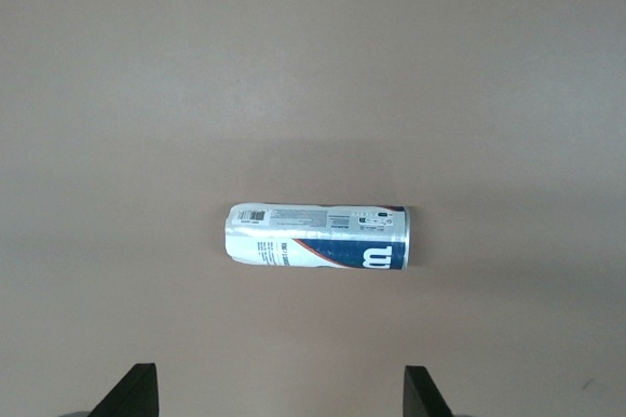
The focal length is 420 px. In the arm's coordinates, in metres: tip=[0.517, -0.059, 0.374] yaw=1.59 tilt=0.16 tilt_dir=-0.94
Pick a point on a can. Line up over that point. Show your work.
Can: pixel (338, 237)
Going straight down, the gripper lands at: (333, 237)
Offset right in the image ≈ 0.005 m
Offset up in the image ≈ 0.001 m
Image right, in the arm's axes = (cos(yaw), sin(yaw)) = (cos(1.59), sin(1.59)) = (-0.019, 1.000)
Image up, in the arm's axes = (-sin(yaw), cos(yaw)) = (-1.000, -0.019)
Move = offset right × image right + offset up × image up = 0.005 × (-0.019, 1.000) + 0.001 × (-1.000, -0.019) = (-0.001, 0.005) m
Goal = tip + move = (0.517, -0.059) + (-0.001, 0.005) = (0.516, -0.054) m
Length of the move = √((-0.001)² + 0.005²) = 0.005 m
Lined up before moving (within 0.02 m)? 0.005 < 0.02, so yes
